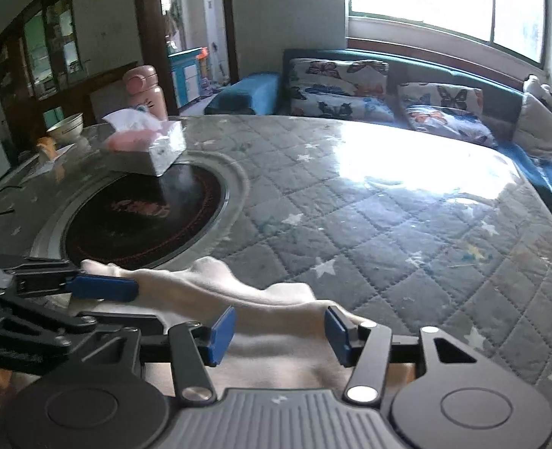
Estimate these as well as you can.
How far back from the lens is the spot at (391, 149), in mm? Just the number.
426
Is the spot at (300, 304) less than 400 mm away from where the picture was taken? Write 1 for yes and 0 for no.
1
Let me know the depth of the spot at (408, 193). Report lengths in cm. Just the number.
32.6
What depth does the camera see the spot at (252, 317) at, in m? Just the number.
0.178
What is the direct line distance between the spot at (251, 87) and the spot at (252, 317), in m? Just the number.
1.372
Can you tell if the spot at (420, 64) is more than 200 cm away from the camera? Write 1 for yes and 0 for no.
0
